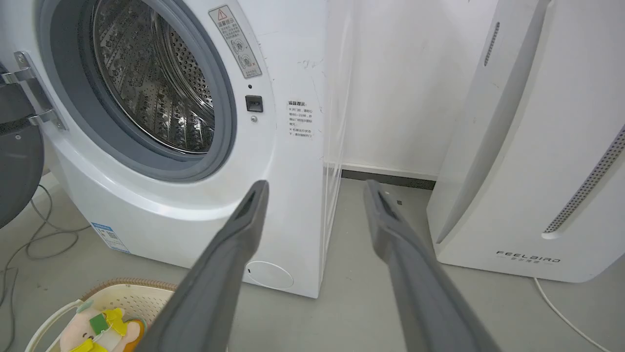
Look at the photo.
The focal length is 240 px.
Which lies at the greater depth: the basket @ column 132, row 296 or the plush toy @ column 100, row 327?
The basket

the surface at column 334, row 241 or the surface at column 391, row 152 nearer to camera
The surface at column 334, row 241

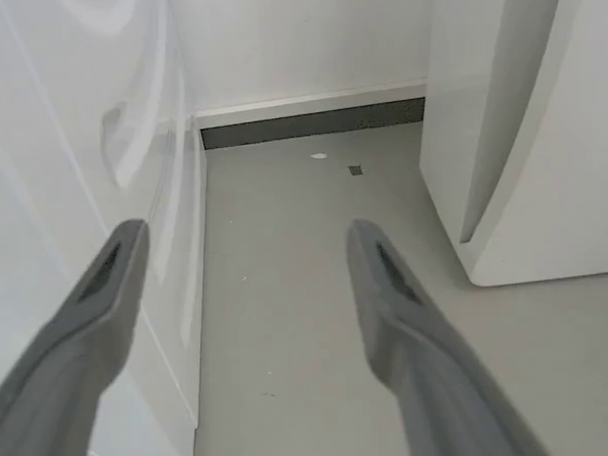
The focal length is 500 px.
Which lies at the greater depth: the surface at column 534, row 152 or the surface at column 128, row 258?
The surface at column 534, row 152

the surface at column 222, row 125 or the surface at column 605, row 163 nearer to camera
The surface at column 605, row 163

